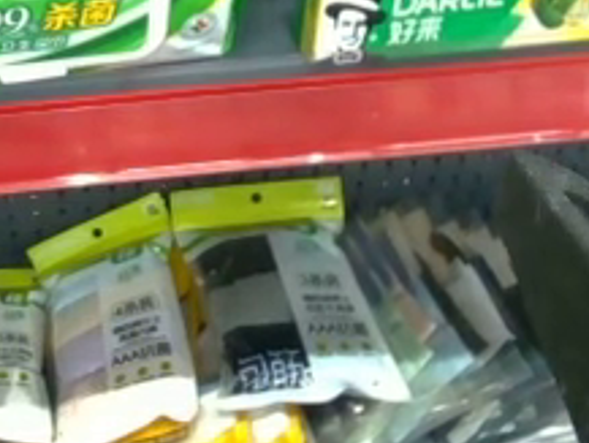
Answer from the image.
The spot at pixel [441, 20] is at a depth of 16 inches.
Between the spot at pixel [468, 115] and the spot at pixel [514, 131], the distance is 1 inch.
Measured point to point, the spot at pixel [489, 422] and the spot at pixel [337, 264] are 7 inches apart.
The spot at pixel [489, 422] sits 32 inches from the camera.
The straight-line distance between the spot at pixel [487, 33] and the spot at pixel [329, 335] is 14 inches.
